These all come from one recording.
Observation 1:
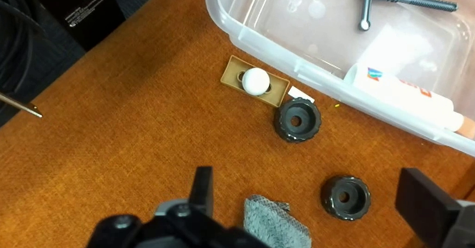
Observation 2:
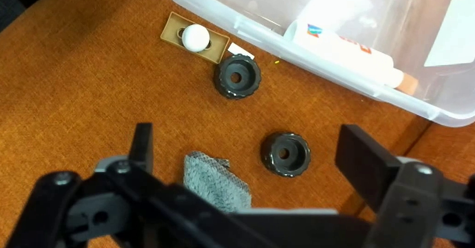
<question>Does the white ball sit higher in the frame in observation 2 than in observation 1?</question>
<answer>yes</answer>
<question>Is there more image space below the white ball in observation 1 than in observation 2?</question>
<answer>no</answer>
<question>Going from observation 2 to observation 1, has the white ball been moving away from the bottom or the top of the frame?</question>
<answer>the top</answer>
